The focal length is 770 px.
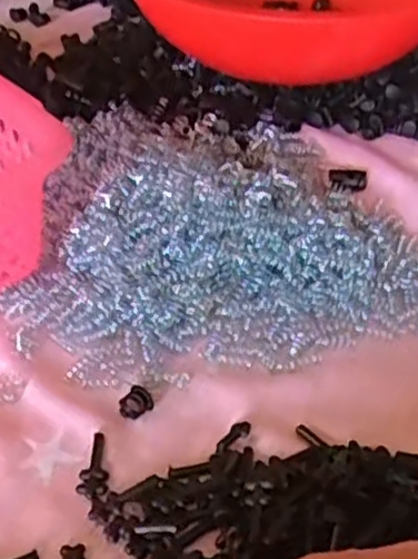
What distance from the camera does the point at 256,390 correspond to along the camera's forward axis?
1.133 ft

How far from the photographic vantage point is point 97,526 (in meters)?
0.295

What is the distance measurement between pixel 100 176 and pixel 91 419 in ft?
0.502

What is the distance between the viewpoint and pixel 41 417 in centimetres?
33.4

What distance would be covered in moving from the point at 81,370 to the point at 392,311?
0.508ft

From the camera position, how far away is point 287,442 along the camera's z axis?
12.66 inches

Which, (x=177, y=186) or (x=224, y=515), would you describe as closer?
(x=224, y=515)

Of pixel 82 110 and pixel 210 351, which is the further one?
pixel 82 110

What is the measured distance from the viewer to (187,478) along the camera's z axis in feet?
1.021

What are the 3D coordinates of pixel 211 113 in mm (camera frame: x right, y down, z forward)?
(2, -106, 495)

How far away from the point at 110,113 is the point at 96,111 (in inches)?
0.41

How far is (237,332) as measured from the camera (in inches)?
14.54

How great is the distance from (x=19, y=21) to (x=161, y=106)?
21.6cm

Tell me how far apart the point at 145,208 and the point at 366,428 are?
159mm

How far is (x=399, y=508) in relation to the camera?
28.0 centimetres

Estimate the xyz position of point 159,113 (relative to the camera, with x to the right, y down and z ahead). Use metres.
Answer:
(-0.032, -0.106, 0.498)

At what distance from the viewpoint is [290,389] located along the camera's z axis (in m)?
0.345

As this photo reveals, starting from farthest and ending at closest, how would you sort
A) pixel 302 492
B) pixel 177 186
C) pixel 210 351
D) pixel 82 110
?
pixel 82 110
pixel 177 186
pixel 210 351
pixel 302 492

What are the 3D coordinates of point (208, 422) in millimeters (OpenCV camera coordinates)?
(0, 63, 335)

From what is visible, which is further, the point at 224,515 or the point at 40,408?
the point at 40,408

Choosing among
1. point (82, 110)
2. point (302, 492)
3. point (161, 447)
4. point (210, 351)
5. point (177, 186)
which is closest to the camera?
point (302, 492)

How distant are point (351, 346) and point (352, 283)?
3.6 cm

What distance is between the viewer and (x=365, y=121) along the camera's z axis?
1.682ft
